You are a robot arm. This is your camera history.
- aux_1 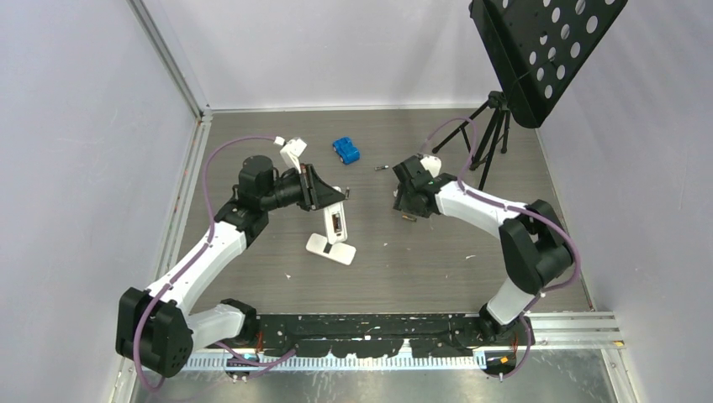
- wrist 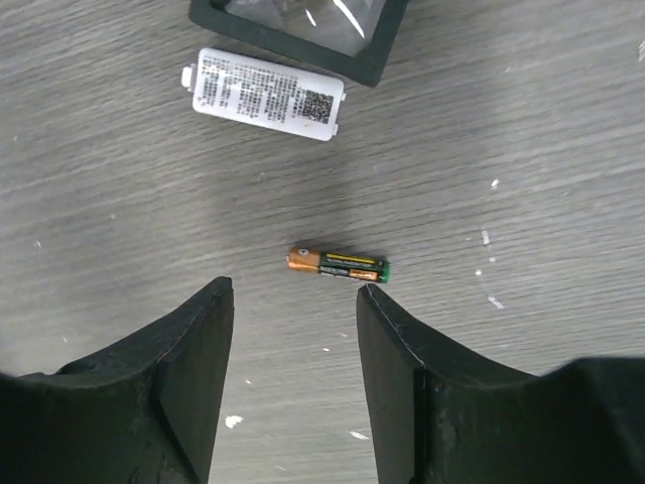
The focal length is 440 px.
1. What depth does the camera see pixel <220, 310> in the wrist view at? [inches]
4.9
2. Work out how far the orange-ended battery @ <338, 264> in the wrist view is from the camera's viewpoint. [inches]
7.2
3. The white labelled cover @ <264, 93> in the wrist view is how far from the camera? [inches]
6.6
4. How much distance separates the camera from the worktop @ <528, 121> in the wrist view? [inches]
6.5
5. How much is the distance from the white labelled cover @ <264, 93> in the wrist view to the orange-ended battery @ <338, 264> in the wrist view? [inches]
2.9
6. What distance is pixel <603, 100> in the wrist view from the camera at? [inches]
6.3
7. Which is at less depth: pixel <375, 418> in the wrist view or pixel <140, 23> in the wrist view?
pixel <375, 418> in the wrist view
